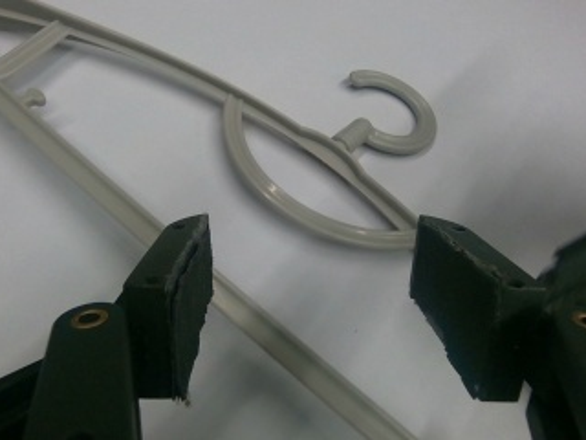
(1) The bar @ 101,197: more than 0.3 metres from the lens or not?
a. Yes b. No
Solution: b
(2) Would you say the spot at 37,279 is behind the spot at 288,46, depth-wise, from the camera's view?
a. Yes b. No
Solution: b
(3) The hook @ 425,120 is how far from the camera?
a. 0.137 metres b. 0.246 metres c. 0.443 metres
Solution: b
(4) Which one is farther, camera-wise: the spot at 519,21 or the spot at 579,132?
a. the spot at 579,132 b. the spot at 519,21
Solution: b
(5) Give me the direct distance from the spot at 288,46 to the hook @ 425,120.
a. 0.101 metres b. 0.047 metres
Solution: a
(6) depth from camera for the spot at 469,341
a. 0.036 metres b. 0.081 metres c. 0.024 metres d. 0.054 metres
Solution: b
(7) Tell me the distance from the camera to the spot at 301,175.
a. 0.206 metres b. 0.403 metres
Solution: a
